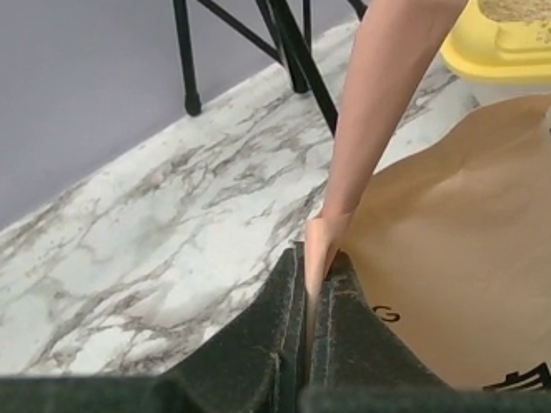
From the viewpoint of this shot, is the spot at pixel (137,65) under 0.32 m away?
No.
Checking: how far is the spot at pixel (183,325) from the spot at pixel (173,200)? (Unit: m) Digits only.
0.16
What is the depth value of the spot at pixel (183,325)? (Unit: m) Digits only.
0.53
Find the depth of the spot at pixel (140,318). (Unit: m) Digits only.
0.55
I want to know how far the spot at pixel (173,200) is from the camera. (Unit: m) Digits only.
0.65
In this picture, how far from the camera is the spot at pixel (85,179)? (Unit: m) Digits only.
0.74
Identify whichever of the spot at pixel (367,112) and the spot at pixel (99,165) lies farther from the camera.
spot at pixel (99,165)
Any idea how far the spot at pixel (137,65) is from the spot at pixel (85,179)? (Unit: m) Digits only.
0.14
